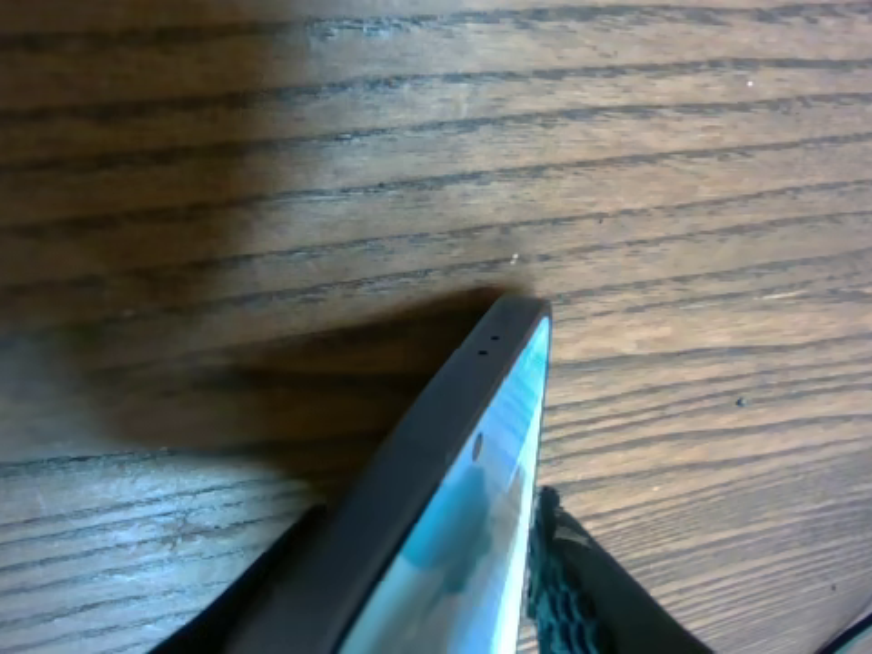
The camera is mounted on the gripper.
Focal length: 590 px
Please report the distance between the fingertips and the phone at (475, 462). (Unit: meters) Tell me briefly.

0.028 m, roughly.

